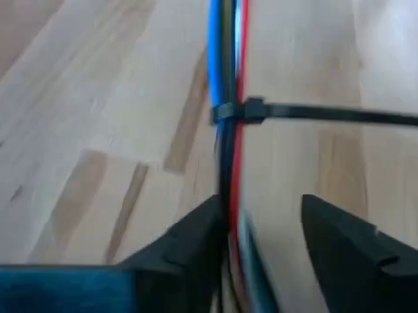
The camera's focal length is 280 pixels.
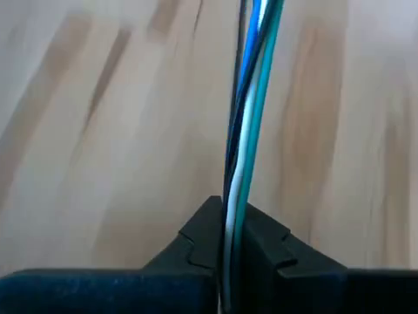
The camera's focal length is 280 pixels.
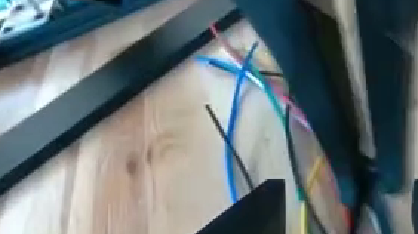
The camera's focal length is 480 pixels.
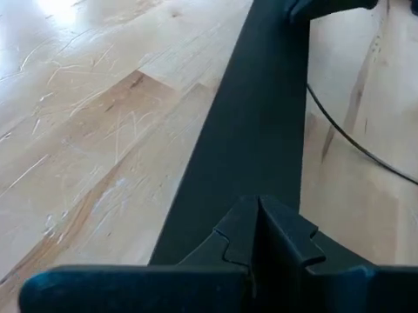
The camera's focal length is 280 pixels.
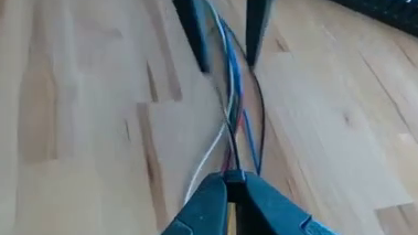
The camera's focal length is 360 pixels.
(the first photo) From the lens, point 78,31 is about 15.2 cm away.
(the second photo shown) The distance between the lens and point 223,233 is 7.7 cm.
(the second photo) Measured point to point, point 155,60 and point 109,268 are 8.3 cm apart.
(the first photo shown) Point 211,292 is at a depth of 8.1 cm.
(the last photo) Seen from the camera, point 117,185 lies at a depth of 25.2 cm.
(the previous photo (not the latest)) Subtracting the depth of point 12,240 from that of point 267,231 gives -5.9 cm.
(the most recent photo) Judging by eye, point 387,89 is 38.3 cm from the camera.
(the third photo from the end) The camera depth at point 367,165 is 12.0 cm.
